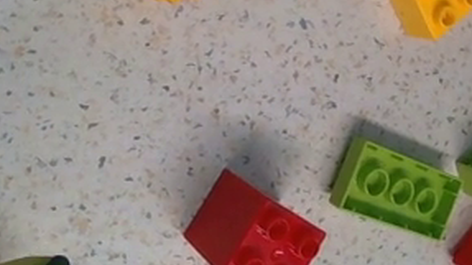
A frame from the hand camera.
Looking through the camera, the red lego at (257, 234) is about 225 millimetres away.
Looking through the camera, the green lego at (398, 186) is about 292 millimetres away.
The real width of the green lego at (398, 186) is roughly 31 millimetres.
The vector from the red lego at (257, 234) to the green lego at (398, 186) has a length of 92 millimetres.
